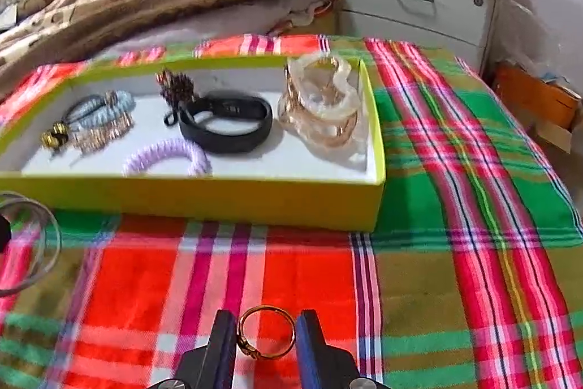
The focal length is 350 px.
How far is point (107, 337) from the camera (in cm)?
14.3
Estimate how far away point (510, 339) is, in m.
0.125
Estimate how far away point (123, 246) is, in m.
0.176
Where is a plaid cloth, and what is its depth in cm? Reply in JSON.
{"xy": [480, 292], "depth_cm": 14.2}
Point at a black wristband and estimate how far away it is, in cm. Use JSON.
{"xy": [235, 105], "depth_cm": 23.4}
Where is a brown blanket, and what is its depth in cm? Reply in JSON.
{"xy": [112, 18], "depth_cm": 51.2}
